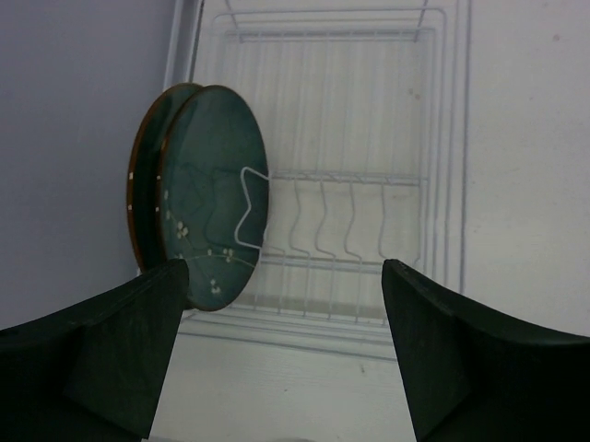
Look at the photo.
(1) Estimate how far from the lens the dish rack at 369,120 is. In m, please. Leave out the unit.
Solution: 0.455
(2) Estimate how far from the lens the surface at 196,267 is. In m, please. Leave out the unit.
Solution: 0.310
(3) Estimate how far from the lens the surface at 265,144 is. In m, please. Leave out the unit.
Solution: 0.471
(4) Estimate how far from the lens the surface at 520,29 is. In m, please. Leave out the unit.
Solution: 0.442
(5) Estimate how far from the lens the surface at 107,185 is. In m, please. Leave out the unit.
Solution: 0.418
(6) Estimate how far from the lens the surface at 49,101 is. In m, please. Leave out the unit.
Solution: 0.334
